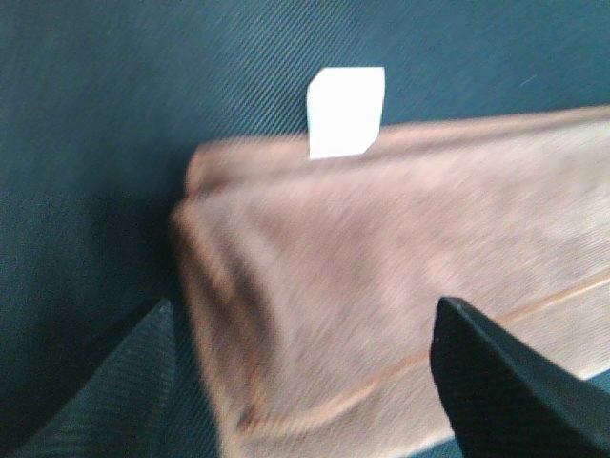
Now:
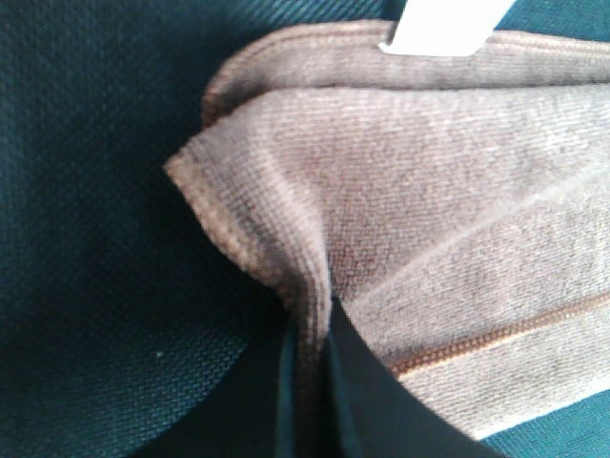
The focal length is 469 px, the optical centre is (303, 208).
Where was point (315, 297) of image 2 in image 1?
moved
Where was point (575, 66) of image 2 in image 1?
[467, 134]
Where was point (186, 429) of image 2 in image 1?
on the gripper
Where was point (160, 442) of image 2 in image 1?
on the gripper
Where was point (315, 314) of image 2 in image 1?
moved
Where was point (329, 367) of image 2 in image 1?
on the gripper
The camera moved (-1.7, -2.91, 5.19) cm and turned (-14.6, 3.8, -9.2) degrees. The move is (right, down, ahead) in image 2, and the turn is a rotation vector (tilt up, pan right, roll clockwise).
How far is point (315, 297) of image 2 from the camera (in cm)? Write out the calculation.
Same point in image 1: it moved, so can't triangulate
Estimated depth ≈ 10.1 cm
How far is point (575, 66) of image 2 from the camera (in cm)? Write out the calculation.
Same point in image 1: (467, 134)
Lens distortion: small
Corrected for the turn = (467, 134) rotated by (14.6, -3.8, 9.2) degrees = (463, 34)
Disparity in x = 463 − 575 = -112 px
Pixels from centre = 463 − 303 = 160 px
Depth = (focal length × move right − pixels from centre × move ahead) ÷ disparity = (469 × (-1.7) − 160 × 5.19) ÷ (-112) = (-797.3 − 830.4) ÷ (-112) = -1627.7 ÷ (-112) = 14.5 cm
